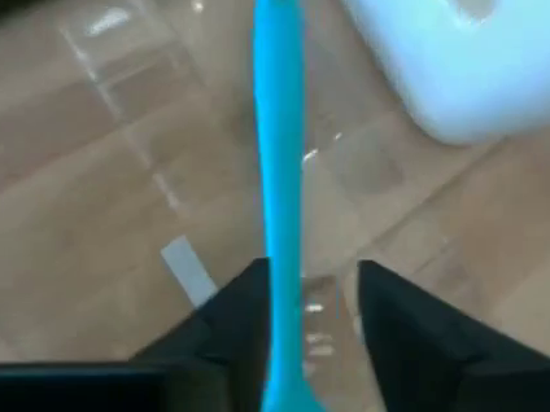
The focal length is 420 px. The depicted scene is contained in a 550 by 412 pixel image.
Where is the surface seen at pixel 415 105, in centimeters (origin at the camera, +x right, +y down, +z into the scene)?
(5.4, -3.8, 15.9)

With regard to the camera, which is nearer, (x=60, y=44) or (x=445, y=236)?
(x=60, y=44)

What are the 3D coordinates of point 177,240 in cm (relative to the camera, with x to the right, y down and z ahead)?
(-3.3, 1.2, 14.3)

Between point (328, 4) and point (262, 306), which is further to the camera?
point (328, 4)

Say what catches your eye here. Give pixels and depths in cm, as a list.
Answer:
- blue spatula [276,161]: 14.6 cm

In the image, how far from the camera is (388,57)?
157 millimetres

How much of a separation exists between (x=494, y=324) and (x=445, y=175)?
62 millimetres

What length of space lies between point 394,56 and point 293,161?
55mm

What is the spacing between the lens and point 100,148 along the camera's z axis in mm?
142

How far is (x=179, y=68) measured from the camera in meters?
0.15

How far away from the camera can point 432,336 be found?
0.07 metres

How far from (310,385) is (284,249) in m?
0.05

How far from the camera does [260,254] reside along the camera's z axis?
0.15 meters

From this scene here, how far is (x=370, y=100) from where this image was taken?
0.16 m

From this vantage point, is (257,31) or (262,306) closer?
(262,306)

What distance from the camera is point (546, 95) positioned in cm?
10.8

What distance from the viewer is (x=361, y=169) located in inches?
6.30

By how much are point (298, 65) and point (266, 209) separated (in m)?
0.05
